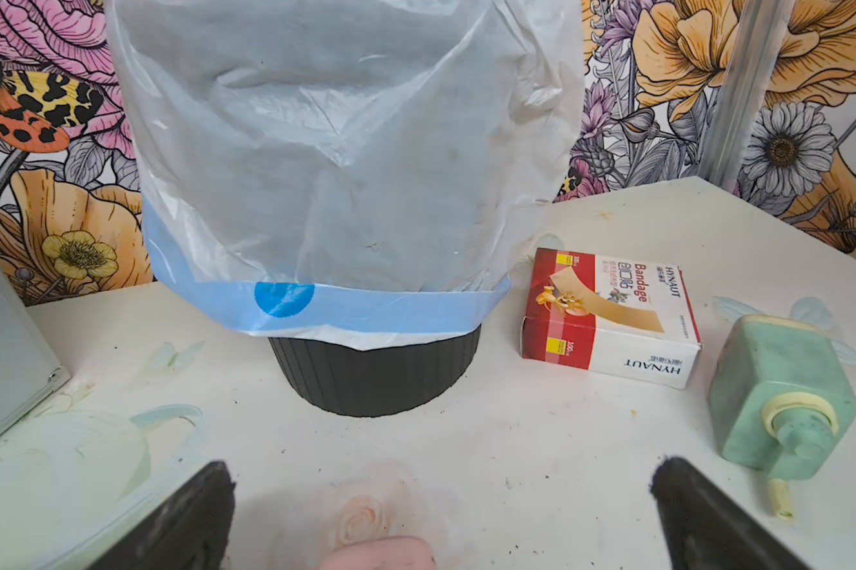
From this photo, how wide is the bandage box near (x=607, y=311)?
~133 millimetres
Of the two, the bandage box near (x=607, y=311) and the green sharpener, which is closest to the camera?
The green sharpener
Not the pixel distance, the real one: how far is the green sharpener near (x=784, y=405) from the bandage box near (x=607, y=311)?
~130 millimetres
